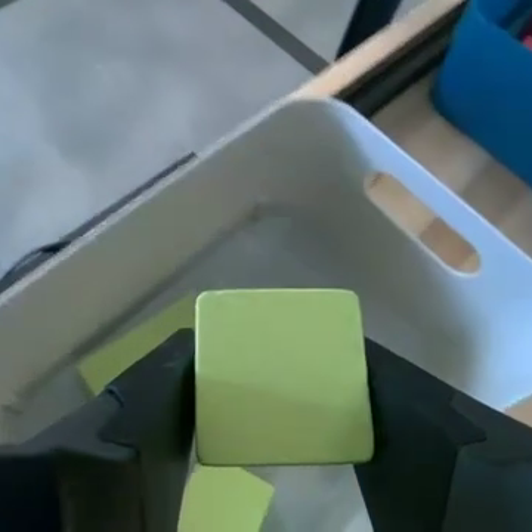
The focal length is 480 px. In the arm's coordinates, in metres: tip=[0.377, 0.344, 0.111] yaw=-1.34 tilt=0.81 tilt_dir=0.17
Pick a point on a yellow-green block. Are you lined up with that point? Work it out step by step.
Yellow-green block: at (281, 382)
Spot straight below the gripper: (272, 354)
Error right in the picture ~ -0.002 m
Error up in the picture ~ -0.012 m
Picture right, in the arm's axes = (cos(yaw), sin(yaw)) = (cos(-1.34), sin(-1.34)) = (0.229, -0.973)
Picture up, in the arm's axes = (-sin(yaw), cos(yaw)) = (0.973, 0.229)
Move = error right * picture right + error up * picture up = -0.002 * (0.229, -0.973) + (-0.012) * (0.973, 0.229) = (-0.012, -0.001) m
Goal = tip + move = (0.377, 0.344) + (-0.012, -0.001) = (0.365, 0.343) m
Length of the move = sqrt((-0.012)**2 + (-0.001)**2) = 0.012 m
Lined up (within 0.02 m)? 0.012 < 0.02, so yes
